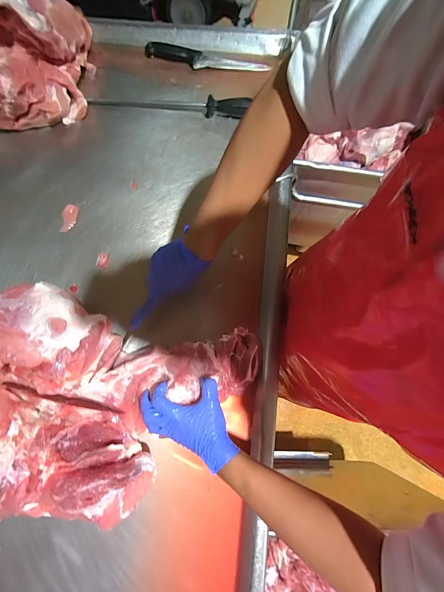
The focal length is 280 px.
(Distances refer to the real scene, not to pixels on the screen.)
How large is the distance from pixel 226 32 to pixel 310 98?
0.61 meters

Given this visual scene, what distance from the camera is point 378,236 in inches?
9.93

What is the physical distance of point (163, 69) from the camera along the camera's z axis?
26.80 inches

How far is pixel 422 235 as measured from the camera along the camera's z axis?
20.6cm

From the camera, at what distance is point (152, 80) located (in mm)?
673

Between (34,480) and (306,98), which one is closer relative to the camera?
(306,98)

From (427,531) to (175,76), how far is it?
0.90 meters

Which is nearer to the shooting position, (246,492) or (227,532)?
(246,492)

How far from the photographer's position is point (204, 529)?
481mm

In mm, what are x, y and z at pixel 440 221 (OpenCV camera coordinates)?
(131, -45, 194)

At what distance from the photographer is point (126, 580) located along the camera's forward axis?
1.445 ft

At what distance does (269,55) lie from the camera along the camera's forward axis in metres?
0.72

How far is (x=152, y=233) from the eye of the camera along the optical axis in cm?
58.2

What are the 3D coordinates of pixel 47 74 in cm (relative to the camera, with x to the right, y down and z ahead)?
(-39.0, -48.2, 57.1)

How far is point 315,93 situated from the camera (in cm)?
27.5

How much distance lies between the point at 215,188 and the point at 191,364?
0.29 m

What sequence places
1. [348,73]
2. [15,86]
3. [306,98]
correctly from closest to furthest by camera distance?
[348,73] < [306,98] < [15,86]

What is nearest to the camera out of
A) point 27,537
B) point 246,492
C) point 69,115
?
point 246,492

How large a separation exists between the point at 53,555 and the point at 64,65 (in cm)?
98.4

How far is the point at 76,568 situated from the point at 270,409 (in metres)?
0.44

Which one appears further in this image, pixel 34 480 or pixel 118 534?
pixel 118 534

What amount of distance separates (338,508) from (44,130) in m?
0.90

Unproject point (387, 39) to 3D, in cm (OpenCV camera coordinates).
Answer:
(11.1, -17.9, 22.0)
